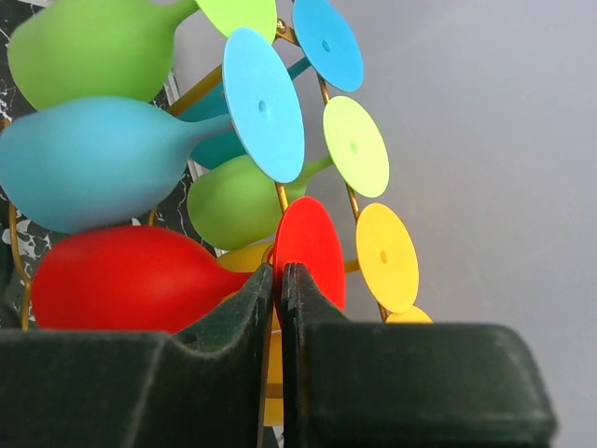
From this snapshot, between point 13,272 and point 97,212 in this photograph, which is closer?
point 97,212

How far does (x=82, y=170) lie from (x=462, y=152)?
0.326 m

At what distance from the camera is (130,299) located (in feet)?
0.581

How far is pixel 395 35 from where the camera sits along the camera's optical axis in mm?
386

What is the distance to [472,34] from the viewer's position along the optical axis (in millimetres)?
341

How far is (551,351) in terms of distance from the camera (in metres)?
0.339

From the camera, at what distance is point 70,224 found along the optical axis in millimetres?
213

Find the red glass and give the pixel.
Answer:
(121, 280)

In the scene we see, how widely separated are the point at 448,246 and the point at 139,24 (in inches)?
13.11

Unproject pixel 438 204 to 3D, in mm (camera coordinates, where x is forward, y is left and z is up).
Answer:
(383, -146, 24)

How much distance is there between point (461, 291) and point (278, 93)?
296 millimetres

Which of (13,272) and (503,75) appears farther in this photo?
(13,272)

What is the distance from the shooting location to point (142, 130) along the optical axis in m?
0.210

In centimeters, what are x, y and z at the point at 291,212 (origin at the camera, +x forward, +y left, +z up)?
(16.0, 0.3, 0.7)

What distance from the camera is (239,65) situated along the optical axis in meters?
0.170

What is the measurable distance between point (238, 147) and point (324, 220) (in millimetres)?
163

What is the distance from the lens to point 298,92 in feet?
1.563
